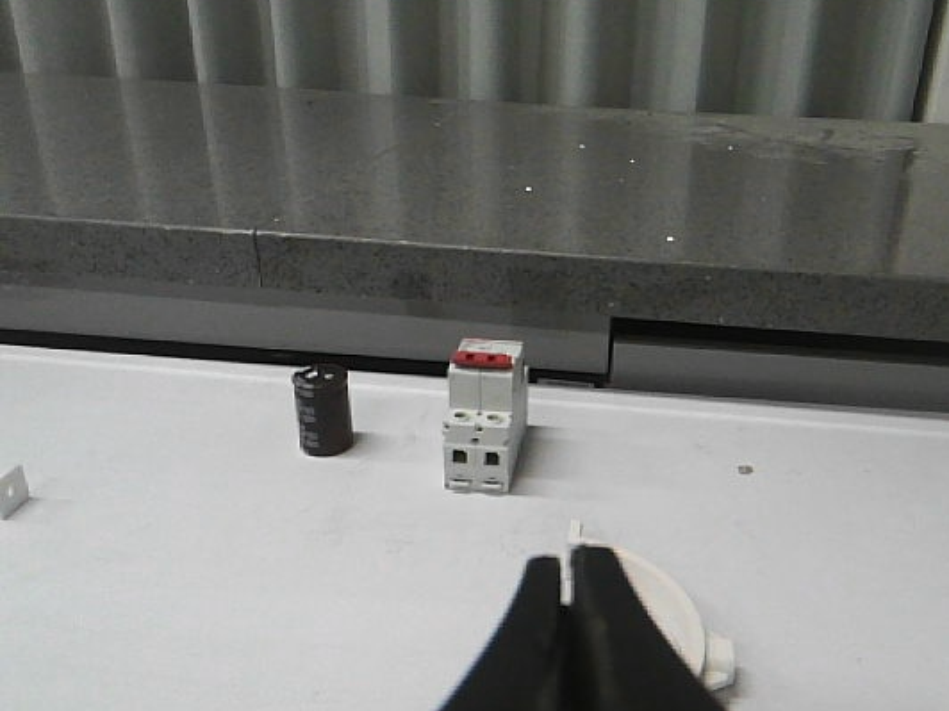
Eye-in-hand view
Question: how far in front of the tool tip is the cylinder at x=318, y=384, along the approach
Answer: approximately 36.2 cm

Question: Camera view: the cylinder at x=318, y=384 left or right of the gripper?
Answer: left

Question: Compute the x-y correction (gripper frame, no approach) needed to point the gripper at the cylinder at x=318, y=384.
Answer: left by 14.4 cm and down by 10.4 cm

